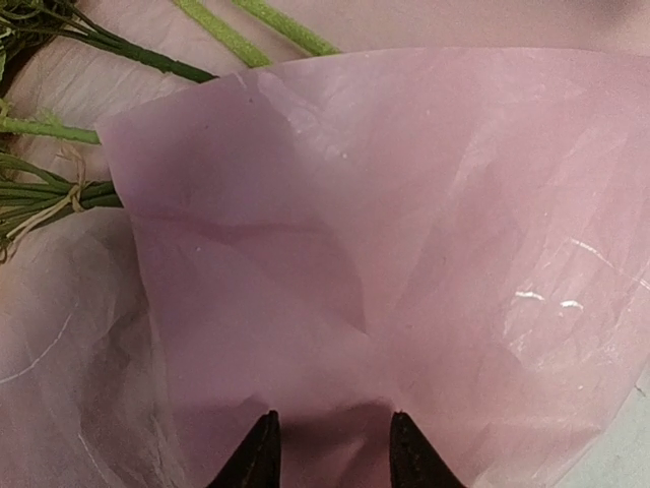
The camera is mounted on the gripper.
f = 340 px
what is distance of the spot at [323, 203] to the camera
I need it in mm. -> 101 mm
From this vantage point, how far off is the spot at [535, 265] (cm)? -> 9.3 cm
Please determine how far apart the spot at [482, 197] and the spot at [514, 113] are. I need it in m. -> 0.035 m
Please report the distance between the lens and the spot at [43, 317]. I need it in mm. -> 107 mm
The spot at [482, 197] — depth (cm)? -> 9.7 cm
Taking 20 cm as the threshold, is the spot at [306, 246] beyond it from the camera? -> no
